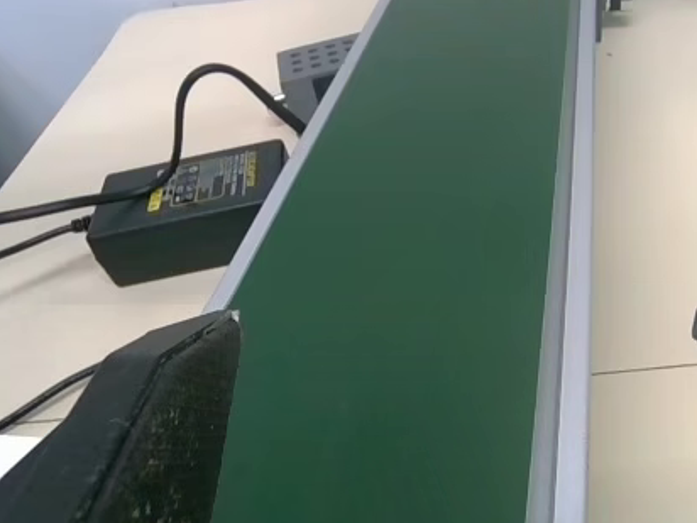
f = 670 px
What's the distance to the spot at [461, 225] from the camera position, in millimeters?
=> 185 mm
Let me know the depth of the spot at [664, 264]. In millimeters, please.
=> 251 mm
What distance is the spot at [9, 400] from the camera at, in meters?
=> 0.301 m
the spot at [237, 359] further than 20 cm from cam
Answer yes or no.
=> no
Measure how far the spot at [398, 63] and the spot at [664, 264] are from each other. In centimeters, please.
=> 13.4 cm
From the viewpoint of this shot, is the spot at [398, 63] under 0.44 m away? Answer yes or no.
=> yes
